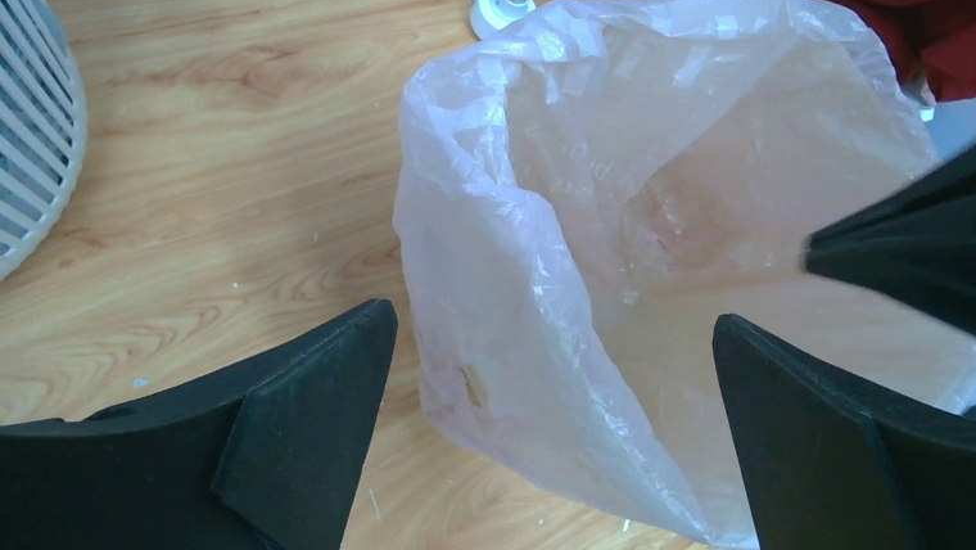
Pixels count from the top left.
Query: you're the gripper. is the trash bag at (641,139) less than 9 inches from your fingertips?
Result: Yes.
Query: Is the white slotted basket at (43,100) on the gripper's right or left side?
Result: Left.
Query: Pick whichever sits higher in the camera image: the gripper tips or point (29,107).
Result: Point (29,107).
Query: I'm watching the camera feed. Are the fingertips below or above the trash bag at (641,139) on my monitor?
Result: Below.
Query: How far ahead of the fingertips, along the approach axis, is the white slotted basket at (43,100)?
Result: 16.7 centimeters.
